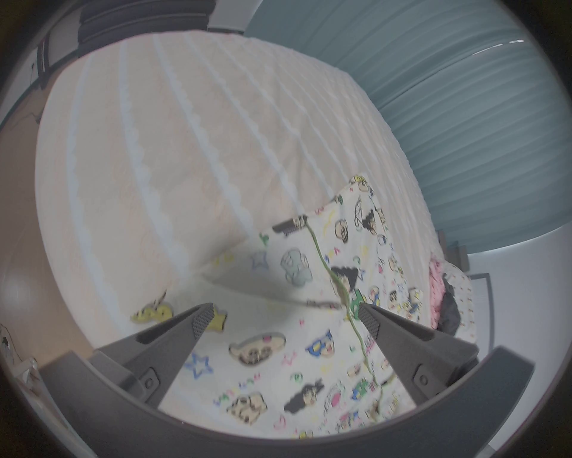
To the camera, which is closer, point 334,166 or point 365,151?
point 334,166

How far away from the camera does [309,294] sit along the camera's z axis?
179 mm

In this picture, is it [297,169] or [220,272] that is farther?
[297,169]

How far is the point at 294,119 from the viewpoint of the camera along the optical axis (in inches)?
9.92

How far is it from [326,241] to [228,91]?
11.17 inches

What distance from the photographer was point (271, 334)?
0.136m

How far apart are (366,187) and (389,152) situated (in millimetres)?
449

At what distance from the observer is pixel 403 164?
2.295 ft

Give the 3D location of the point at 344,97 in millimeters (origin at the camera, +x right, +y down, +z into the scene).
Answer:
(228, -506, 461)

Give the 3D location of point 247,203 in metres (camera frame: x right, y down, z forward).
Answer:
(-0.042, -0.028, 0.168)

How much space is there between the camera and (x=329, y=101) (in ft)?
1.200

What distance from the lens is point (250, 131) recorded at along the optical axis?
0.193 m

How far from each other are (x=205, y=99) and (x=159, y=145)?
0.104 m

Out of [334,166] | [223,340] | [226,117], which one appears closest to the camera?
[223,340]

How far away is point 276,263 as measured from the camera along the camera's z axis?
6.63 inches

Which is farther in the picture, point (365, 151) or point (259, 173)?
point (365, 151)

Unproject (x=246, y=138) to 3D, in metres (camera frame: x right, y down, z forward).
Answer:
(-0.052, -0.122, 0.186)

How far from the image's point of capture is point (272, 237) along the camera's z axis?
17.4 centimetres

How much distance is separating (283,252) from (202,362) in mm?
139

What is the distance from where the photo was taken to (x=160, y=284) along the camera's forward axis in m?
0.105

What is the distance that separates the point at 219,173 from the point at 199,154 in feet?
0.108

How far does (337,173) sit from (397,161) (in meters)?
0.614

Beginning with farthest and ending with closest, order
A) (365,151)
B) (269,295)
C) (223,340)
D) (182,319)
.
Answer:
1. (365,151)
2. (269,295)
3. (223,340)
4. (182,319)
